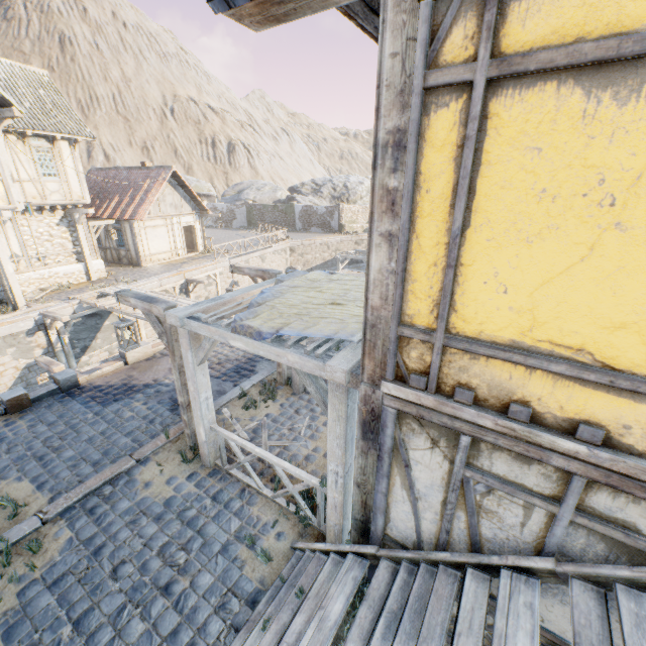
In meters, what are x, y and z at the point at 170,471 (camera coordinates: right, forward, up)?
(-2.77, 5.84, -2.69)

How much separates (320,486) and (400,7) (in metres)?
4.93

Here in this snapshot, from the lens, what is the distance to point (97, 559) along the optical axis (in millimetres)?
4457

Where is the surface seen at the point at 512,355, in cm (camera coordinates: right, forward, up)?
(137, 235, -24)

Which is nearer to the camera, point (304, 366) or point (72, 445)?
point (304, 366)

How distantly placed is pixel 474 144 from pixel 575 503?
2657 millimetres

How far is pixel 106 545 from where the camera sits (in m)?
4.63

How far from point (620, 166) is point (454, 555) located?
11.1 feet

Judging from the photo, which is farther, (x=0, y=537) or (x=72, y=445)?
(x=72, y=445)

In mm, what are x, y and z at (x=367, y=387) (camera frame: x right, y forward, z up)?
(434, 3121, -619)

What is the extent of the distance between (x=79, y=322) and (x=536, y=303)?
56.9 ft

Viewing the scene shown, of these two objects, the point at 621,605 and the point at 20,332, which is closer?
the point at 621,605

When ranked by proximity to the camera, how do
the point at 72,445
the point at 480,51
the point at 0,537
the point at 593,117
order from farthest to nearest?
the point at 72,445
the point at 0,537
the point at 480,51
the point at 593,117

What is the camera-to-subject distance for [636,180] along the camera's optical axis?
68.8 inches

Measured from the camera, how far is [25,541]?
15.4 ft

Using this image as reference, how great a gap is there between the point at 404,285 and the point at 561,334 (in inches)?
44.2

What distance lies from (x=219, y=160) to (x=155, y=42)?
43.8 metres

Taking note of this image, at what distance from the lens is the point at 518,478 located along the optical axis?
103 inches

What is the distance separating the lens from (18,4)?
6372cm

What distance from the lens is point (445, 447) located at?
9.50 ft

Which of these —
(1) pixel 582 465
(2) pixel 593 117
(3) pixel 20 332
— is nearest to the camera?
(2) pixel 593 117

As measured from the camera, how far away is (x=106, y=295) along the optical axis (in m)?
15.3

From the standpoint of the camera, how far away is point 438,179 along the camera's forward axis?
7.43ft
